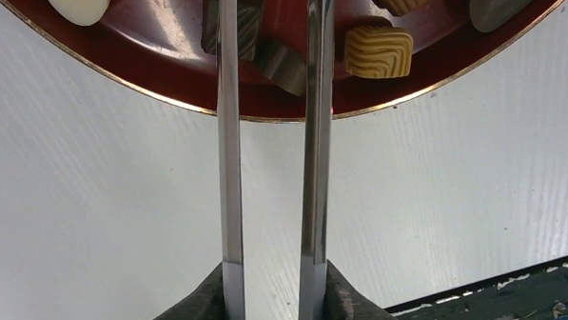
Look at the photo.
Let's figure out how wide the tan ridged square located at x=377, y=45 is.
Approx. 2.9 cm

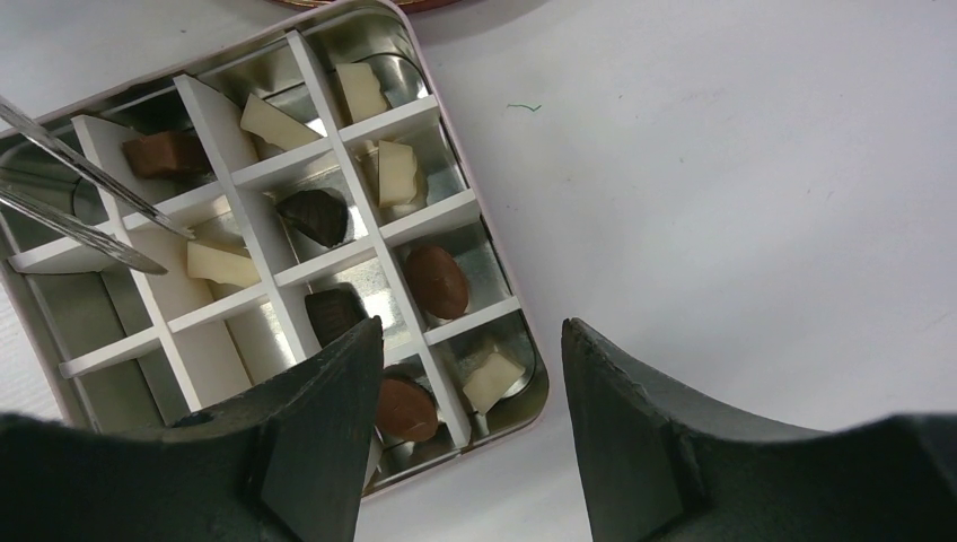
Let's figure out how wide the chocolate located at x=310, y=209 is.
Approx. 2.8 cm

